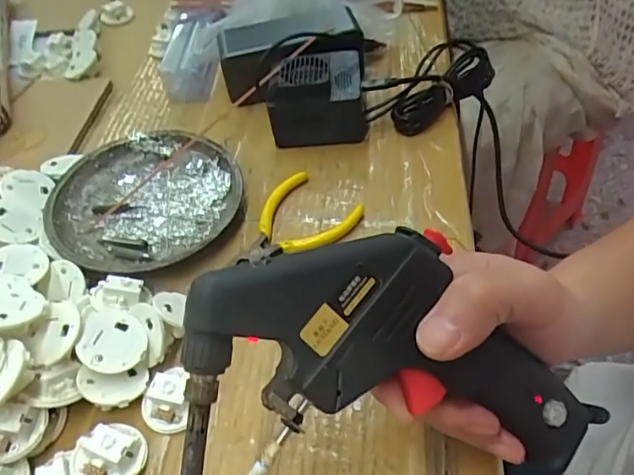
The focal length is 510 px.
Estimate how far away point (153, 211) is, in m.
0.379
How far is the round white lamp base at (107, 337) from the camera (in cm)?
30.4
